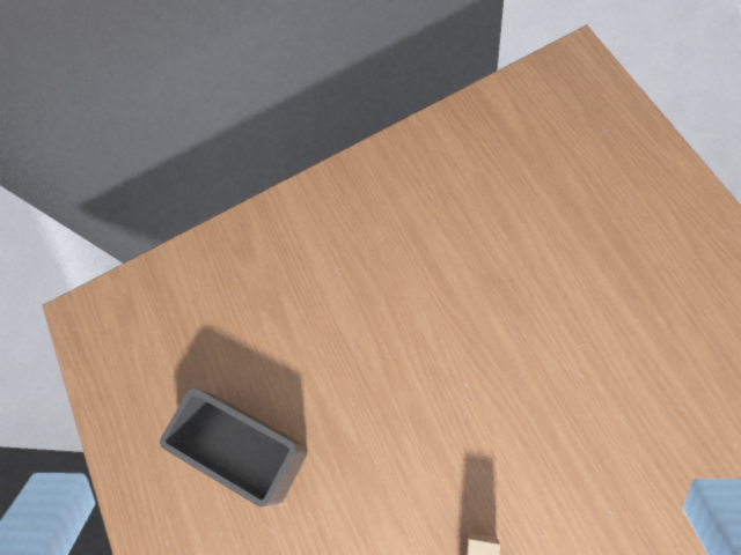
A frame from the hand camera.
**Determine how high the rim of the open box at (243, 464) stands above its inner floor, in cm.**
3.2

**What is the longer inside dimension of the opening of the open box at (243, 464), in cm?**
8.8

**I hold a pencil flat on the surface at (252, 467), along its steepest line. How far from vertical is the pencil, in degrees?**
90

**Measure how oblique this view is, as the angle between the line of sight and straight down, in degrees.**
21

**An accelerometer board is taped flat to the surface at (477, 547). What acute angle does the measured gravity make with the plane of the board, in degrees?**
89

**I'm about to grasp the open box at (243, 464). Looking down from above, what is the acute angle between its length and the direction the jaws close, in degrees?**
27

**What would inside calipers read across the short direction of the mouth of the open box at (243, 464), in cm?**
4.0

